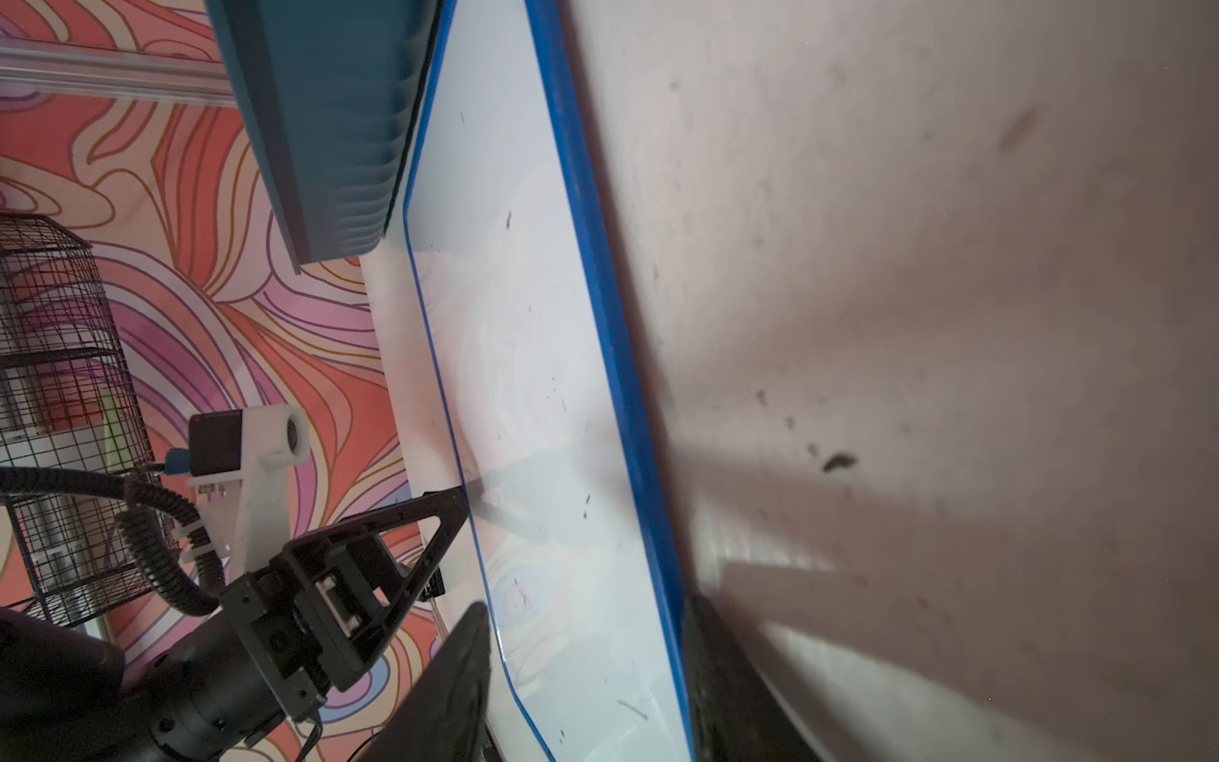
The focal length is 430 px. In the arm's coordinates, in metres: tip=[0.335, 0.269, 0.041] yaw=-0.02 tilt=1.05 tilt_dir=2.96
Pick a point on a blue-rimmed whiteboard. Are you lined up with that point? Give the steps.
Blue-rimmed whiteboard: pixel (569, 559)
Spot straight below the gripper: (684, 578)
Offset right in the picture ≈ -0.060 m
Offset up in the picture ≈ -0.038 m, after correcting for the viewing angle (in raw pixels, the point is above the landing spot)
Picture right, in the arm's axes = (cos(yaw), sin(yaw)) = (cos(-0.02), sin(-0.02)) = (1.000, -0.020)
Picture up, in the arm's axes = (-sin(yaw), cos(yaw)) = (0.020, 1.000)
Move = offset right × picture right + offset up × picture up = -0.060 × (1.000, -0.020) + (-0.038) × (0.020, 1.000) = (-0.061, -0.037) m
Target = tip + move = (0.335, 0.269) + (-0.061, -0.037) = (0.274, 0.232) m
Distance to move = √((-0.061)² + (-0.037)²) = 0.071 m
Lined up (within 0.02 m)? 0.071 ≥ 0.02, so no
